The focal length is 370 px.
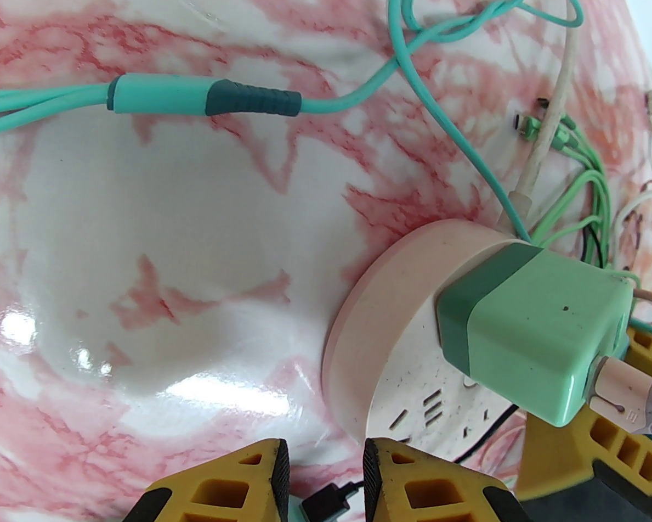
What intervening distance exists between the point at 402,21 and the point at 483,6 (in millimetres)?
50

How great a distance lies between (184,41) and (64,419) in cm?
11.3

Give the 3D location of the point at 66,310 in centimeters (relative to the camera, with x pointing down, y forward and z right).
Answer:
(1.3, 7.9, -6.9)

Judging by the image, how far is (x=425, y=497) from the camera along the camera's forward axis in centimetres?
6.8

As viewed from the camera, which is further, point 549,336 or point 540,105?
point 540,105

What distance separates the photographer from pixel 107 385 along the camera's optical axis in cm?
8.9

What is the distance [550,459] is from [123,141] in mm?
147

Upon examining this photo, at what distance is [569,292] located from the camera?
0.079m

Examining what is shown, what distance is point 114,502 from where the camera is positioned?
0.099 meters

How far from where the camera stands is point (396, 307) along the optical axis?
0.338 feet

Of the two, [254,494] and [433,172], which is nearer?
[254,494]

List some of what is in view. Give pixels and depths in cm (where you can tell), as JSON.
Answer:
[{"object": "round socket", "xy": [401, 295], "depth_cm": 10.4}, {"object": "pink cable connector", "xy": [625, 409]}]

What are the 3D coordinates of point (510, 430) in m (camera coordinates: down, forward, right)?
(0.129, 0.237, 0.143)

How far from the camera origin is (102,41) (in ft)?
0.209

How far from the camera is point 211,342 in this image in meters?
0.102

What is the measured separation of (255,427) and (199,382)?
0.030 m

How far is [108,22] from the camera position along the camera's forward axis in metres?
0.062

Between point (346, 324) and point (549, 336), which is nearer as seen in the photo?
point (549, 336)
